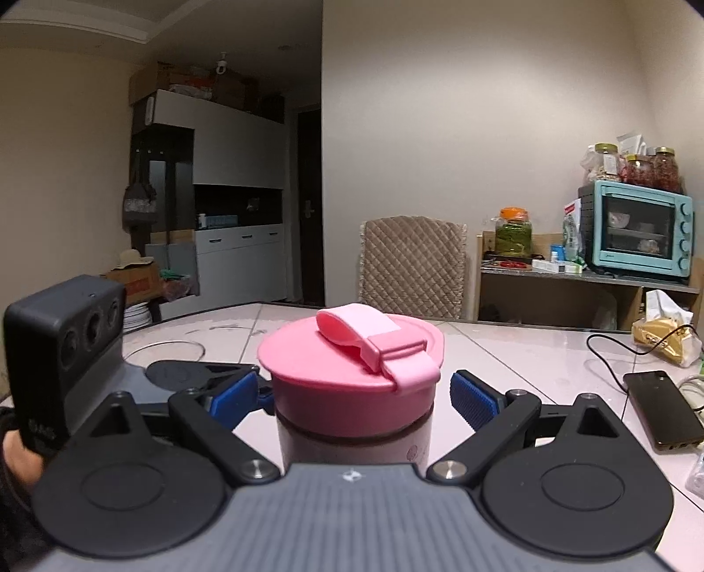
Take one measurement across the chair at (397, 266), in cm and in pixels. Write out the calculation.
True size ≈ 43.6 cm
Endpoints: (359, 264), (465, 270)
Apparent size = √((465 − 359)² + (270 − 264)²) = 106 px
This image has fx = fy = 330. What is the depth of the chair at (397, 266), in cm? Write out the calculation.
Distance from the camera = focal length × true size ÷ apparent size = 330 × 43.6 ÷ 106 = 135.7 cm
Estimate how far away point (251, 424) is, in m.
0.319
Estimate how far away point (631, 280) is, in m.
0.777
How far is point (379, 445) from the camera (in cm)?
13.3
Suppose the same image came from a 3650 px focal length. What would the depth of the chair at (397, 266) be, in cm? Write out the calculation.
Distance from the camera = focal length × true size ÷ apparent size = 3650 × 43.6 ÷ 106 = 1501.3 cm
